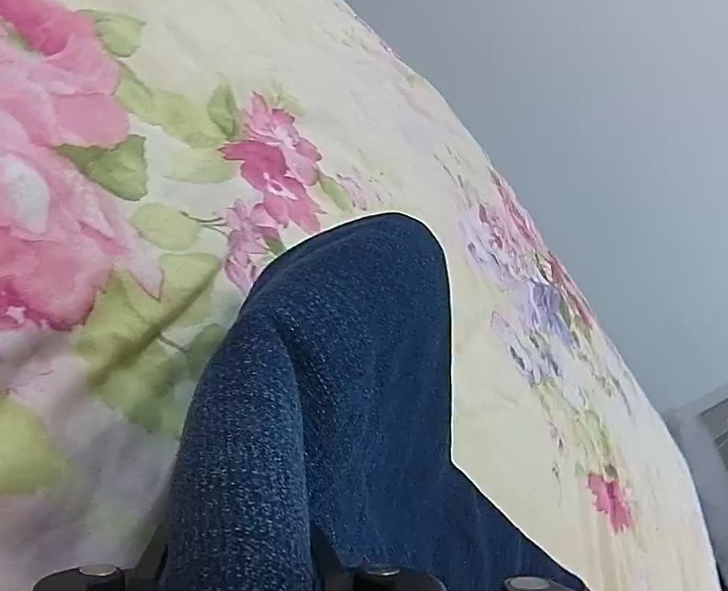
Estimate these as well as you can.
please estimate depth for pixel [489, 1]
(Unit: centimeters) 180.9 centimeters
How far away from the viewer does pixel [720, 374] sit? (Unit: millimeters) 2360 millimeters
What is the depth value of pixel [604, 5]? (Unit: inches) 70.6 inches
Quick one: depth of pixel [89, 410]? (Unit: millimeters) 194 millimeters
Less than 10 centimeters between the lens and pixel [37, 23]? nope
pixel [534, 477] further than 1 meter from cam nope
